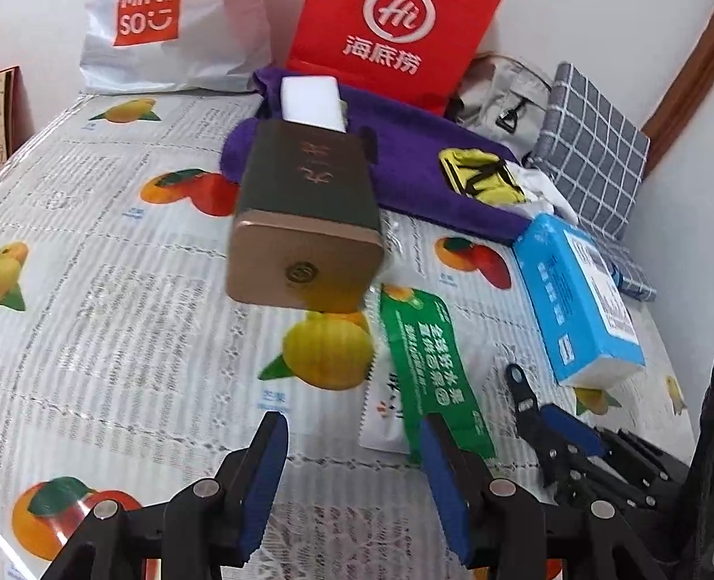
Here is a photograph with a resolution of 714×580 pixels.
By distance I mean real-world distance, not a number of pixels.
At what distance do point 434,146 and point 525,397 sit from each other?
0.34 meters

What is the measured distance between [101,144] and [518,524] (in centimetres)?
39.0

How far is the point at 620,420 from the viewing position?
25.1 centimetres

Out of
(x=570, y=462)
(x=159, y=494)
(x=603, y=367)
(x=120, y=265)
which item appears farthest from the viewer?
(x=603, y=367)

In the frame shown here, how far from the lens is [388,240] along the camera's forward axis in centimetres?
28.0

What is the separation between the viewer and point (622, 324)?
240 mm

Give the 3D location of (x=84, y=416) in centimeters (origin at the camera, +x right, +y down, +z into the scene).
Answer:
(-13.5, 5.7, 12.6)

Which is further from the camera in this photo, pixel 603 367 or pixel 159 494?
pixel 603 367

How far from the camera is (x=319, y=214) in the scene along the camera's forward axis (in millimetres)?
173

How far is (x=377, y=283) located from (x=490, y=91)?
1.275 ft

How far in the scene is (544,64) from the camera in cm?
39.7

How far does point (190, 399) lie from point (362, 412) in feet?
0.30

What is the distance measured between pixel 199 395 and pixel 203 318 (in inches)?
1.82

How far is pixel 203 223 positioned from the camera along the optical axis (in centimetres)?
22.8

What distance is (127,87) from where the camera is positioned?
309 millimetres

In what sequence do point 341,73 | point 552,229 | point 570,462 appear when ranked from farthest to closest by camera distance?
1. point 341,73
2. point 552,229
3. point 570,462

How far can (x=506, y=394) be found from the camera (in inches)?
8.82

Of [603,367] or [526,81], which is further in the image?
[526,81]

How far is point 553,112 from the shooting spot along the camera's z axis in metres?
0.38

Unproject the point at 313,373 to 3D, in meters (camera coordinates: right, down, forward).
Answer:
(-0.024, 0.045, 0.187)

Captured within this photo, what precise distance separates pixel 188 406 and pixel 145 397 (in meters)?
0.02

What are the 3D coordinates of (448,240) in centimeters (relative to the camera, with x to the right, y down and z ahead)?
(8.2, -4.5, 30.7)
